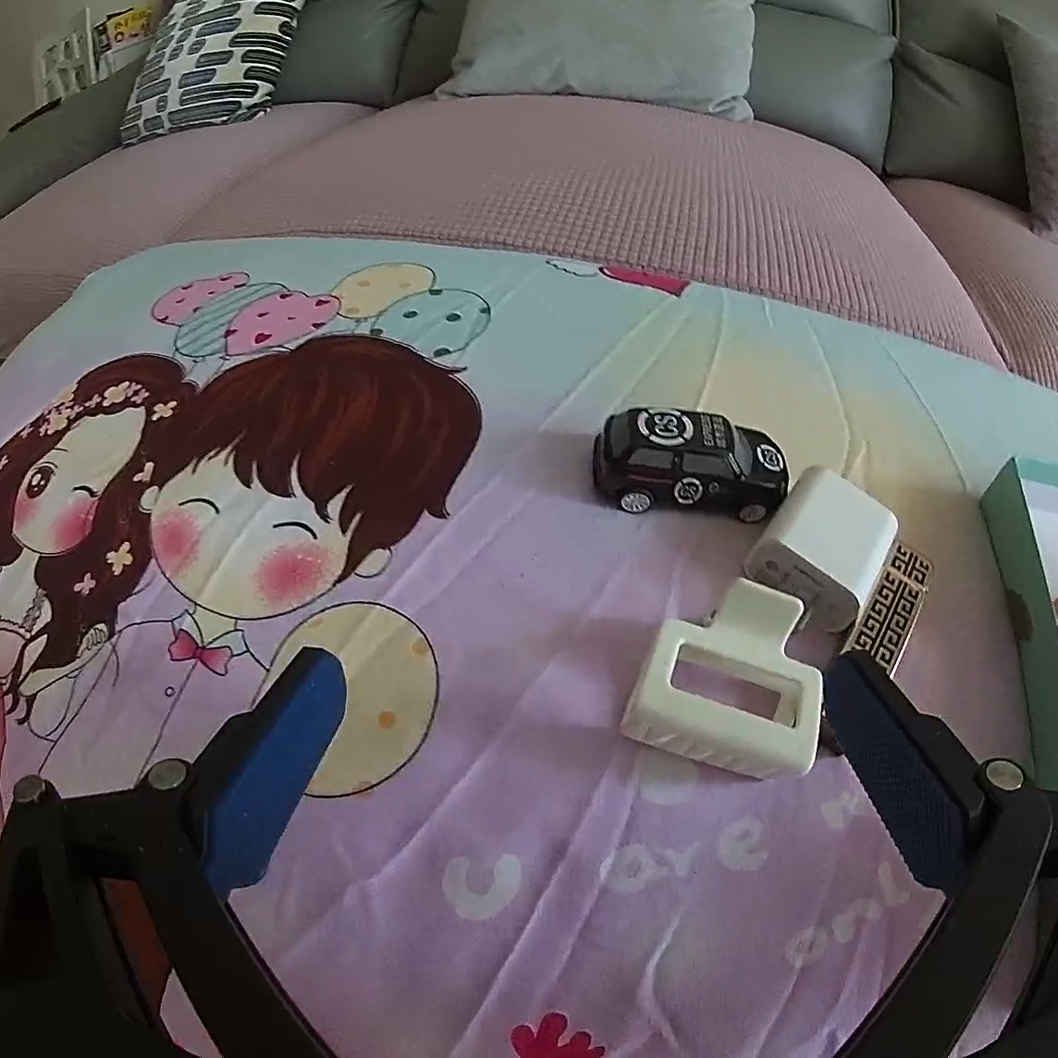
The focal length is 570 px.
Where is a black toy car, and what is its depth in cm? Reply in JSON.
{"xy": [690, 461], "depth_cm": 18.8}
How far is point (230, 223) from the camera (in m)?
0.383
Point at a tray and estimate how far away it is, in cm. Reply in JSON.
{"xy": [1038, 615], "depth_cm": 15.6}
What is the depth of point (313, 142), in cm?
51.0
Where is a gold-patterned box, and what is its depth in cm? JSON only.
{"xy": [893, 608], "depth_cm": 16.8}
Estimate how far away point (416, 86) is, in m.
0.734
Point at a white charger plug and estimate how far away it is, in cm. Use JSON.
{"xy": [824, 559], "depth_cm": 16.6}
